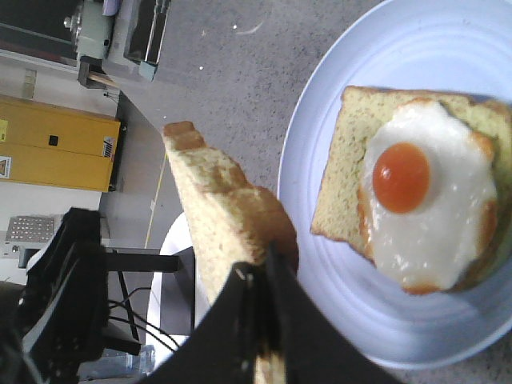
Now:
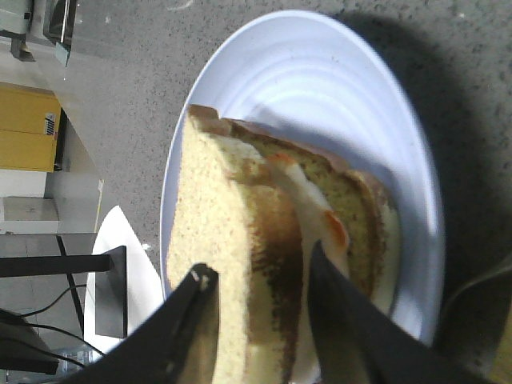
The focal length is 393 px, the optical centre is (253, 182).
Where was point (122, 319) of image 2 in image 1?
[189, 316]
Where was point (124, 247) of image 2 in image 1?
[192, 249]
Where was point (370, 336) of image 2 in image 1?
on the gripper
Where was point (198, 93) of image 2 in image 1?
[322, 69]
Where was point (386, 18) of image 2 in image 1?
out of view
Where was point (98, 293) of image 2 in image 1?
[165, 293]
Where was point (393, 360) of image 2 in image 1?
on the gripper
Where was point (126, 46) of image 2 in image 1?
[226, 52]
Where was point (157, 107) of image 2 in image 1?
[261, 98]
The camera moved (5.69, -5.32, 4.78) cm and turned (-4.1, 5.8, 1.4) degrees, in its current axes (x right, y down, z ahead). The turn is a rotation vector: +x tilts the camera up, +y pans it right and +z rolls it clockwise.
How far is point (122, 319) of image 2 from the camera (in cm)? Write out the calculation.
Match in image 1: (189, 316)
Lens distortion: small
Corrected for the turn = (189, 316) rotated by (4.1, -5.8, -1.4) degrees = (152, 290)
Shift in x = 152 - 122 = 30 px
Pixels from centre = 152 - 253 = -101 px
Depth = (focal length * move right - pixels from centre * move ahead) / shift = (393 * 5.69 - (-101) * 4.78) / 30 = (2236.17 - (-482.78)) / 30 = 2718.95 / 30 = 90.6 cm
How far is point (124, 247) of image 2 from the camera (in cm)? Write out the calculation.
Match in image 1: (192, 249)
Lens distortion: small
Corrected for the turn = (192, 249) rotated by (4.1, -5.8, -1.4) degrees = (153, 223)
Shift in x = 153 - 124 = 29 px
Pixels from centre = 153 - 253 = -100 px
Depth = (focal length * move right - pixels from centre * move ahead) / shift = (393 * 5.69 - (-100) * 4.78) / 29 = (2236.17 - (-478)) / 29 = 2714.17 / 29 = 93.6 cm
